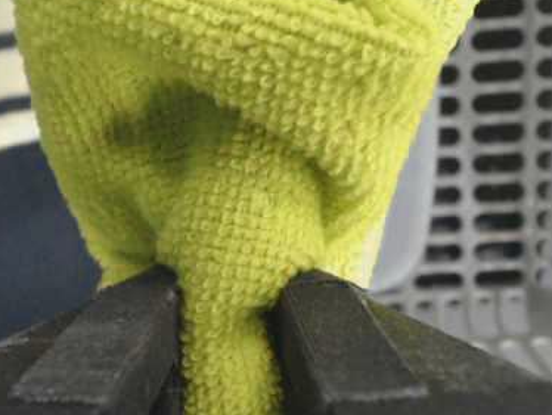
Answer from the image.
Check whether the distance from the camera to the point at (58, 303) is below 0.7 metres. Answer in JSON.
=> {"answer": true}
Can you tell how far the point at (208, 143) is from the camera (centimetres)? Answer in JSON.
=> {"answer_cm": 14.3}
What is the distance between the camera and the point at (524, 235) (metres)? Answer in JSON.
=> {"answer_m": 0.448}
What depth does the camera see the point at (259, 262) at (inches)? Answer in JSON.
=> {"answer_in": 5.4}
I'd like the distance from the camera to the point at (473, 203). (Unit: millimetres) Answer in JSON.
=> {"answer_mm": 447}
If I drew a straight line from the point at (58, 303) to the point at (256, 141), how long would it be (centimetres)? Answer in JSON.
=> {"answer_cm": 21.3}
